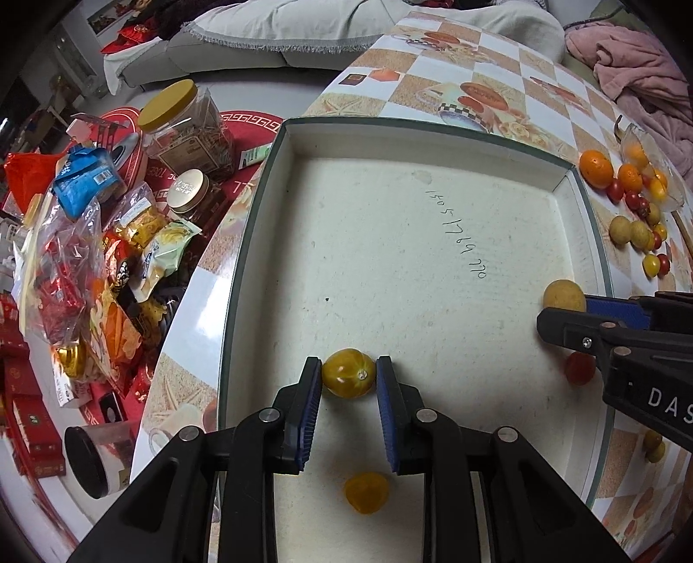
Question: closer one? the orange-yellow tomato at 366,493 / the shallow white tray at 260,216
Answer: the orange-yellow tomato

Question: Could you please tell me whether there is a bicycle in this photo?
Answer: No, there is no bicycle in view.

Question: Need to know the nearer one: the spot at pixel 367,254 or the yellow tomato at 349,378.
Answer: the yellow tomato at 349,378

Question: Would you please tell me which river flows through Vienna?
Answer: The Danube flows through Vienna.

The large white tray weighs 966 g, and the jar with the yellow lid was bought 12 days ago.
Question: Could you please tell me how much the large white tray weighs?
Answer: 966 g

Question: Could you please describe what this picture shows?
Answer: Black robotic grippers work over a large white tray holding small round fruits, with more fruit on the patterned table to the right and snack packets and jars to the left.

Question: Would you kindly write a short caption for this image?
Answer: A robotic gripper holds a small round yellow fruit over a white tray on a patterned table.

